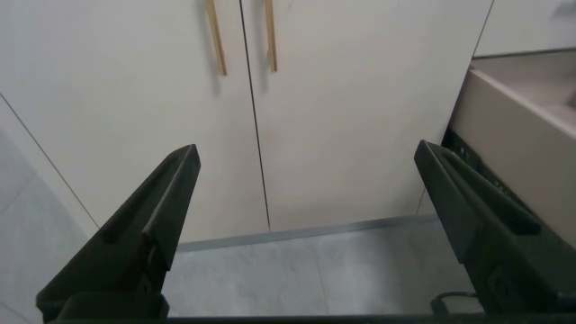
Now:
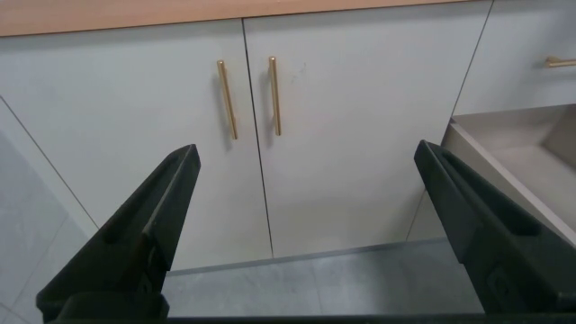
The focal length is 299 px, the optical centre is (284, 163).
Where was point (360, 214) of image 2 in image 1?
[366, 181]
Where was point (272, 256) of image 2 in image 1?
[269, 230]
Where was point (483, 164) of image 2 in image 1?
[510, 109]
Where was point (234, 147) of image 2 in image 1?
[224, 88]
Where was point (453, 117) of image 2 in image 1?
[472, 63]
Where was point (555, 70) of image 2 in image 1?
out of view
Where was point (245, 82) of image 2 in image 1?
[234, 3]
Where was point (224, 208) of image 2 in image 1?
[214, 168]
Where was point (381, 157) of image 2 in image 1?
[390, 109]
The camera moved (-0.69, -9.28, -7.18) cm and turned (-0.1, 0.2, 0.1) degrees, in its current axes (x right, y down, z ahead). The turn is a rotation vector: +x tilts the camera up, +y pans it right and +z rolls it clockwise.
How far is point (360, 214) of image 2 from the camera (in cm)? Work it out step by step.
Same point in image 1: (366, 181)
Lens distortion: small
With the camera's turn undone = (366, 181) rotated by (0.1, -0.2, -0.1) degrees = (365, 180)
Shift in y = 180 - 214 = -34 px
Pixels from centre = 180 - 163 = 17 px
Depth = (focal length · move down - pixels from centre · move ahead) / shift = (299 · (-9.28) - 17 · (-7.18)) / (-34) = (-2774.72 - (-122.06)) / (-34) = -2652.66 / (-34) = 78.0 cm
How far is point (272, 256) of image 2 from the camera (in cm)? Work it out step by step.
Same point in image 1: (269, 230)
Lens distortion: small
With the camera's turn undone = (269, 230) rotated by (0.1, -0.2, -0.1) degrees = (268, 229)
Shift in y = 229 - 256 = -27 px
Pixels from centre = 229 - 163 = 66 px
Depth = (focal length · move down - pixels from centre · move ahead) / shift = (299 · (-9.28) - 66 · (-7.18)) / (-27) = (-2774.72 - (-473.88)) / (-27) = -2300.84 / (-27) = 85.2 cm
